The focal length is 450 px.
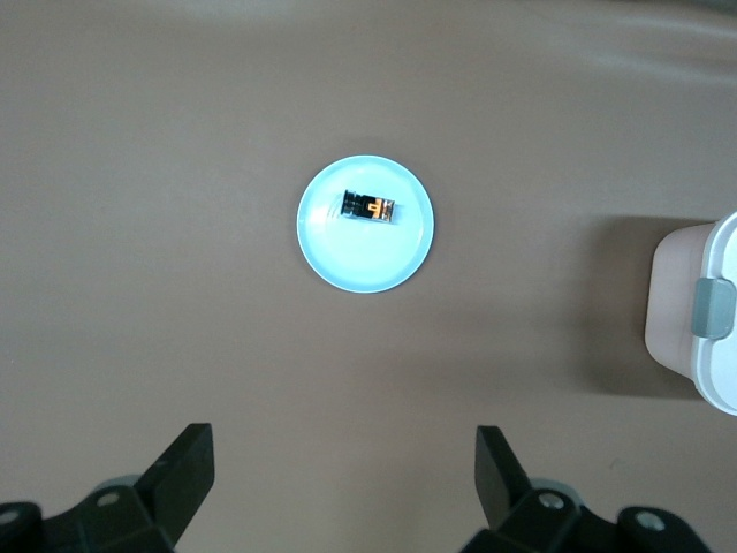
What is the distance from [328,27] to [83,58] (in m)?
0.339

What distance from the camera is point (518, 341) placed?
0.636 m

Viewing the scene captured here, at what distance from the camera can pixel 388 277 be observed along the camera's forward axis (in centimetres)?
61.8

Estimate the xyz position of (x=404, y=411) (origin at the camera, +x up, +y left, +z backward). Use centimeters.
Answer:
(-18.8, -4.7, -64.3)

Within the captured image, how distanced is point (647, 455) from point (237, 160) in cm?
72.7

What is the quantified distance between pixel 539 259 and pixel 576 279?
60 mm

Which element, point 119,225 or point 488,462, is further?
point 119,225

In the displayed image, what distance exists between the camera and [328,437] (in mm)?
645

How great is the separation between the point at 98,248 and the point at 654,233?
2.576 ft

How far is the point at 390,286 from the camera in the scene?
0.612 metres

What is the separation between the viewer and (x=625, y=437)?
0.647 m

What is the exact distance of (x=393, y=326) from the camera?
63.4 cm

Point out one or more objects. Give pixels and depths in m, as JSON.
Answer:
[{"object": "blue plate", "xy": [346, 259], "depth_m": 0.622}, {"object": "orange switch", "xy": [369, 207], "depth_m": 0.584}]

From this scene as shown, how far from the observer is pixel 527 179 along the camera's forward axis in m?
0.620

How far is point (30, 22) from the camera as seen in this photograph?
603mm

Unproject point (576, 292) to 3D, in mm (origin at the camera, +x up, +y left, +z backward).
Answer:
(-15, -290, -632)

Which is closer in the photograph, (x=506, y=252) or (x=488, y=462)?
(x=488, y=462)
